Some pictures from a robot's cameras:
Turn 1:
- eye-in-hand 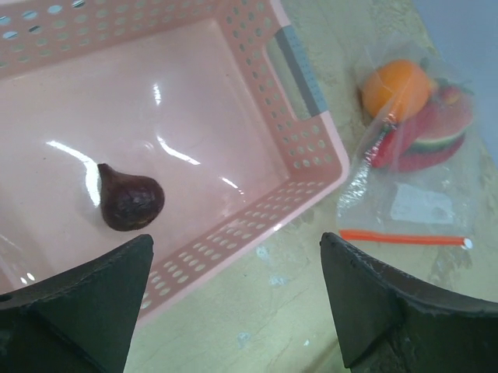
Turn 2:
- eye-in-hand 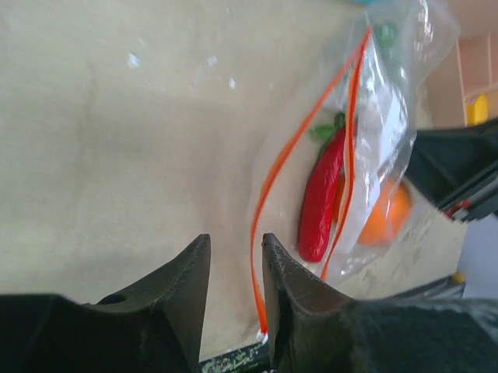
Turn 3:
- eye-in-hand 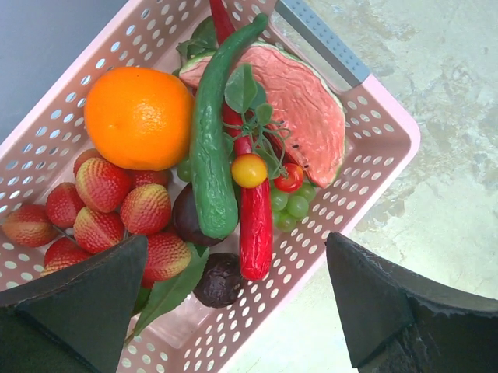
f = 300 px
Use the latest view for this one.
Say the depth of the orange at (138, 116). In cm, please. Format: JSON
{"result_cm": 18.6}

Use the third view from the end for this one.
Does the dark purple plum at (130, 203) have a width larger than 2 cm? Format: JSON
{"result": true}

